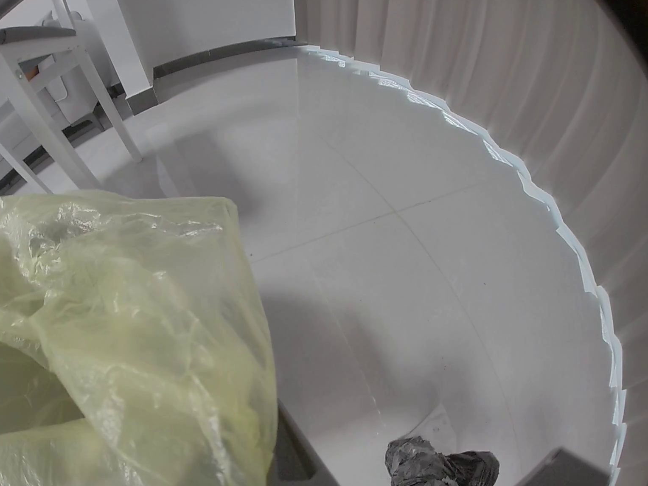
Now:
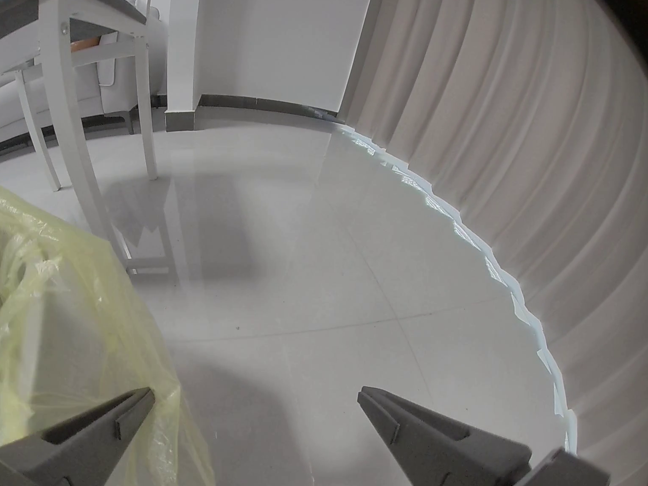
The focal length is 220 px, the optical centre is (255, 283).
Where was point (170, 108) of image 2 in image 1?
[129, 93]
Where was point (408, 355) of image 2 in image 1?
[413, 241]
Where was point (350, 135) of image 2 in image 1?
[317, 53]
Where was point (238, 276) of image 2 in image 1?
[239, 213]
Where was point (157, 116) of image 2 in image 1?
[120, 105]
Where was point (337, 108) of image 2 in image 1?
[294, 32]
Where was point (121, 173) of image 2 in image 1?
[109, 167]
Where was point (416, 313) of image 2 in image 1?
[415, 203]
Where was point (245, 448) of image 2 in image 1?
[282, 348]
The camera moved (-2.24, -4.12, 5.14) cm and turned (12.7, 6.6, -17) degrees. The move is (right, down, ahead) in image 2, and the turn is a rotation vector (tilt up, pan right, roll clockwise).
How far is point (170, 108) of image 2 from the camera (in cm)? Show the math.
Match in image 1: (129, 93)
Lens distortion: too large to triangulate
Depth by eye ≈ 82.0 cm
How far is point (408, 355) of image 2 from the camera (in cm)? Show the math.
Match in image 1: (413, 241)
Lens distortion: too large to triangulate
Depth by eye ≈ 33.6 cm
